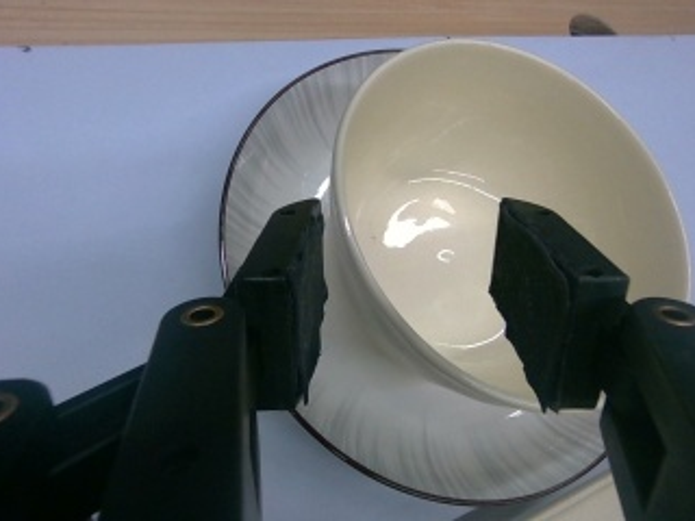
- does the surface at (411, 352) sit further than 4.8 cm away from the lens
True or false?
- True.
- Identify the one closer to the camera: the surface at (544, 79) or the surface at (646, 465).
- The surface at (646, 465) is closer to the camera.
- From where the camera sits, does the surface at (79, 146) lie nearer than the surface at (294, 239)? True or false?
- False.
- How far from the camera would you say the surface at (231, 166) is?
- It's 16.3 cm away.
- How far is the surface at (598, 163) from where the picture was taken?
- About 16.9 cm.
- The surface at (231, 166) and the surface at (544, 79): distance?
- I get 11.4 cm.
- How far is the surface at (79, 146) away from the surface at (646, 465)?
- Close to 20.1 cm.
